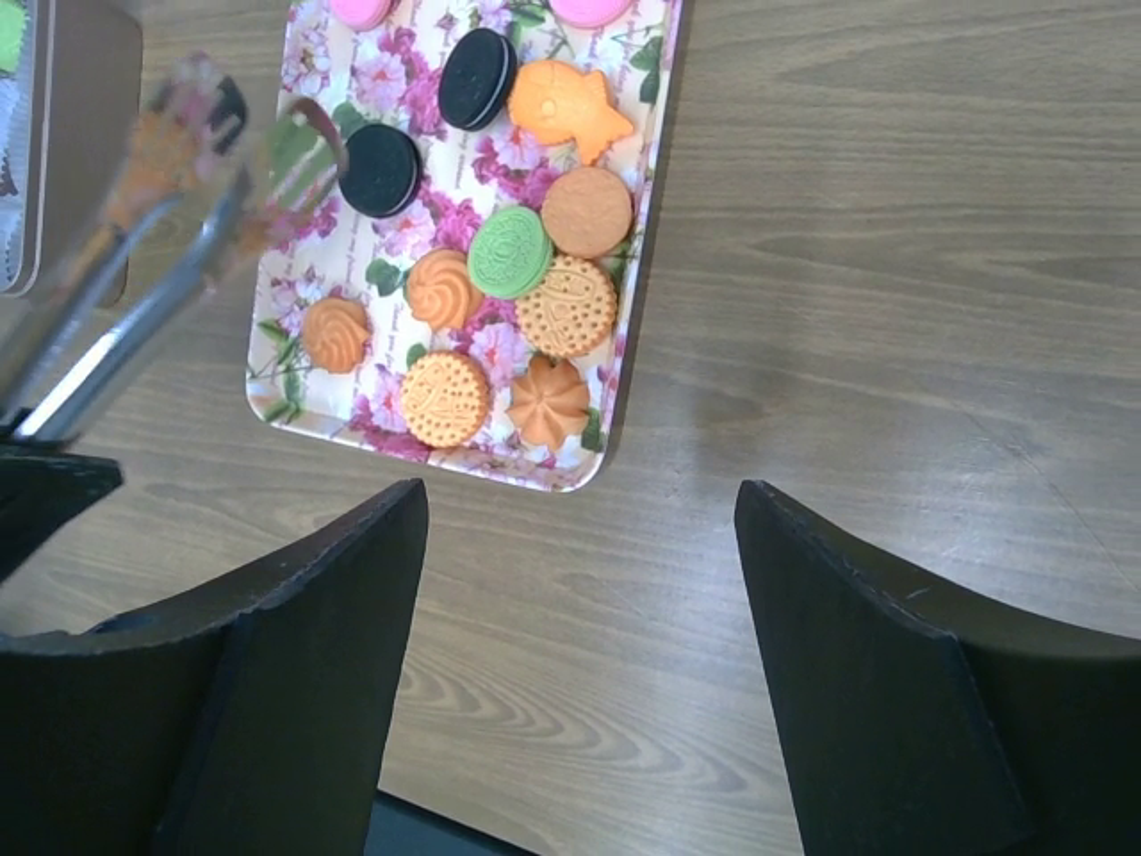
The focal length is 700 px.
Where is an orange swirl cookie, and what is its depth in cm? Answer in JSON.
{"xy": [446, 298], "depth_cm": 34.2}
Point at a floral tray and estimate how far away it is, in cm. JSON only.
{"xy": [382, 72], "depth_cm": 36.4}
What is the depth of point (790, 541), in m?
0.114
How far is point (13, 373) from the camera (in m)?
0.251
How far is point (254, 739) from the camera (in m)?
0.077
